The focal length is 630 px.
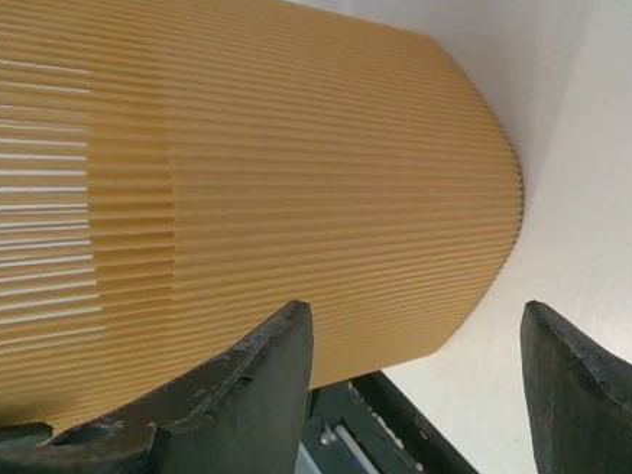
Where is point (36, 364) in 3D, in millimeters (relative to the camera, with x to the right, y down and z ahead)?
(-97, 46, 240)

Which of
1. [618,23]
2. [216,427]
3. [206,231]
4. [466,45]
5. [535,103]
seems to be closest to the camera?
[216,427]

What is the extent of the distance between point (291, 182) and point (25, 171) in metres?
0.096

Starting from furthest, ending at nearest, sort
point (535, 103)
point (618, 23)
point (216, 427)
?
point (535, 103) → point (618, 23) → point (216, 427)

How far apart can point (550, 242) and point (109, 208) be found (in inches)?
8.87

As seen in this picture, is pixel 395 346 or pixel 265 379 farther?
pixel 395 346

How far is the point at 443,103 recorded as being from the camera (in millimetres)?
336

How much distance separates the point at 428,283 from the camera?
0.328 metres

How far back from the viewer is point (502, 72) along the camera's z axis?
36.0 cm

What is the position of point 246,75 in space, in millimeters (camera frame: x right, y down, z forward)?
(-28, -68, 271)

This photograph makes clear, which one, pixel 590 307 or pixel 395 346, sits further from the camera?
pixel 395 346

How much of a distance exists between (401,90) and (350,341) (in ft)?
0.434

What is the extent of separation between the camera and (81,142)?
0.757 feet

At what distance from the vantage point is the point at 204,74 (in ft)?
0.854

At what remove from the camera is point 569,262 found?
32.1 cm

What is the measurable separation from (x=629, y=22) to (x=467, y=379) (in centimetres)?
24.2

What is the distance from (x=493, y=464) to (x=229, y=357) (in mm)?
333

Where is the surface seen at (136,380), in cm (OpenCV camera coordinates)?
(-7.0, 5.7, 26.3)

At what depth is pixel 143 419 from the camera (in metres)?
0.085

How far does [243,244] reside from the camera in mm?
261

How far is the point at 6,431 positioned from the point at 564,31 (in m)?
0.311

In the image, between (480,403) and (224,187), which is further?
(480,403)

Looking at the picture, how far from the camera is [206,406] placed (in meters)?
0.088
